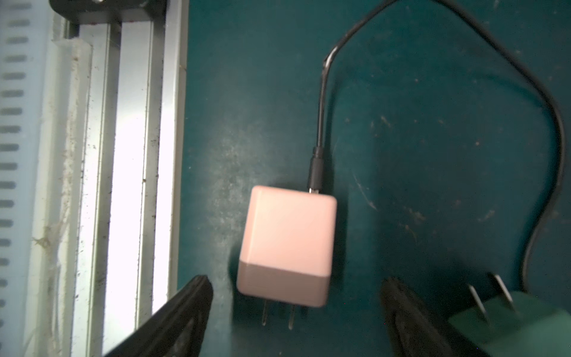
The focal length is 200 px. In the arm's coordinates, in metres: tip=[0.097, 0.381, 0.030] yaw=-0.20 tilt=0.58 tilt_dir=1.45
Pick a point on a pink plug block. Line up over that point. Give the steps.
Pink plug block: pixel (287, 243)
Where the gripper would land: (301, 291)
Gap right in the picture ≈ -0.007 m
Gap up in the picture ≈ 0.022 m
Picture right, in the arm's axes = (cos(yaw), sin(yaw)) = (cos(-0.20), sin(-0.20)) = (0.980, -0.199)
Picture up, in the arm's axes = (-sin(yaw), cos(yaw)) = (0.199, 0.980)
Move = gap right * picture right + gap up * picture up = -0.007 * (0.980, -0.199) + 0.022 * (0.199, 0.980) = (-0.002, 0.023) m
Target = tip + move = (0.097, 0.381) + (-0.002, 0.023) = (0.095, 0.404) m
Length of the move = sqrt((-0.002)^2 + 0.023^2) = 0.023 m
Lined up already (within 0.02 m)? 0.023 >= 0.02, so no
